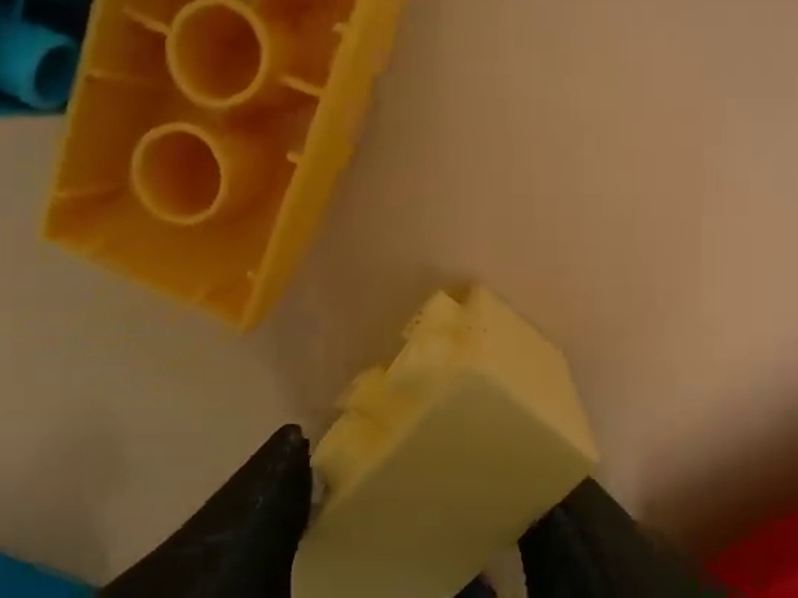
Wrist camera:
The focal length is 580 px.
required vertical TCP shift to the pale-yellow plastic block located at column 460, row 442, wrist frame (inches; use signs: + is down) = -0.9
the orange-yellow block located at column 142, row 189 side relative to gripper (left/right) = left
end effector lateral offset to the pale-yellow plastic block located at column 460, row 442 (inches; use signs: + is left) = -0.2
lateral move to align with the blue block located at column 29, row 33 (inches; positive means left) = 1.8
